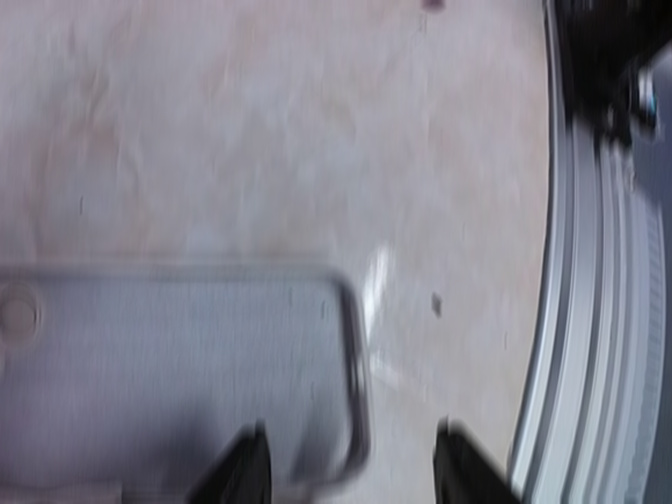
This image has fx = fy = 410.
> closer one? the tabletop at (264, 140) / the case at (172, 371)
The case
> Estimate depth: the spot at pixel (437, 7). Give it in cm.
~21.7cm
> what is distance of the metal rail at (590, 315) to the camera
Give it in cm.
~18.9cm
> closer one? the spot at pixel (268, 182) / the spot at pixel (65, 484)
The spot at pixel (65, 484)
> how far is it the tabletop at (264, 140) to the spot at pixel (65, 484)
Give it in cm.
~14.4cm
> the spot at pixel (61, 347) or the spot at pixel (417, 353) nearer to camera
The spot at pixel (61, 347)
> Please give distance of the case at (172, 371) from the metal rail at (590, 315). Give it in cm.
~20.1cm
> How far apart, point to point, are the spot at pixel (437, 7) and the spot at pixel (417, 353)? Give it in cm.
~20.4cm
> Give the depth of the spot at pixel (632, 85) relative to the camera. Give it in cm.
~27.2cm
